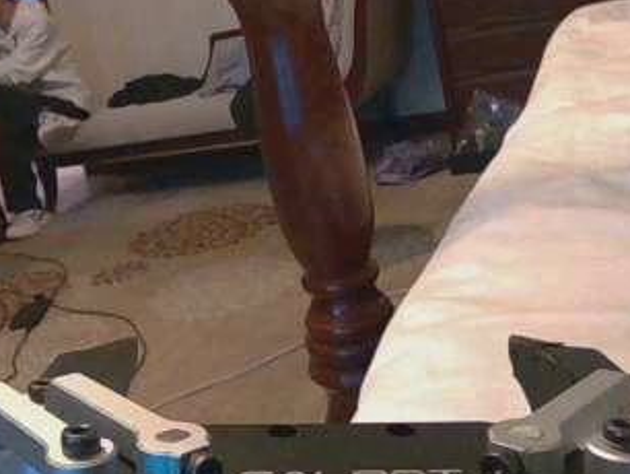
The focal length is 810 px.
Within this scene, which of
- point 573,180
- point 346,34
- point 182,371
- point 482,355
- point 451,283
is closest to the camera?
point 482,355

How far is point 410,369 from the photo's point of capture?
40.8 cm

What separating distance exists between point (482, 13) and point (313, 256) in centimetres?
257.5

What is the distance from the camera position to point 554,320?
1.359 ft

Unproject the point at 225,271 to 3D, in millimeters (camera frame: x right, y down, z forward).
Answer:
(-282, 103, 2552)

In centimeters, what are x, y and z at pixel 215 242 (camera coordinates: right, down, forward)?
(-35.5, 1.5, 286.7)

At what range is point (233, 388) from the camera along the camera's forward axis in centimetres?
182.8

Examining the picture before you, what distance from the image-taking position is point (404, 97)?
373.6cm

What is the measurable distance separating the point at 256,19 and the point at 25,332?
1878 millimetres

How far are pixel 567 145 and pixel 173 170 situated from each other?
11.450ft

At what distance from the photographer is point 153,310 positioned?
2358mm

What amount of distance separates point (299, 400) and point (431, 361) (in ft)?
4.454

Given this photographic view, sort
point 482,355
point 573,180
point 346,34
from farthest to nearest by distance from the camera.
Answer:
point 346,34, point 573,180, point 482,355

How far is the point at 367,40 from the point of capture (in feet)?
10.044

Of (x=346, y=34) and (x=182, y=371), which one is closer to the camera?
(x=182, y=371)

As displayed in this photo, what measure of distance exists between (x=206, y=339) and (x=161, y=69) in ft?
7.940

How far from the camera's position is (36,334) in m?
2.322

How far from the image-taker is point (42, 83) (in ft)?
11.464

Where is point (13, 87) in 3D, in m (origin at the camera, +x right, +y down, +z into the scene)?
(-1.292, -0.638, 3.378)

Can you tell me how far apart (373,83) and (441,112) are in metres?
0.620

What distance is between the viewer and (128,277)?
2673mm

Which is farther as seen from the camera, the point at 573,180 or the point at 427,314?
the point at 573,180

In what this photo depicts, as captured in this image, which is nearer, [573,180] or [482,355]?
[482,355]
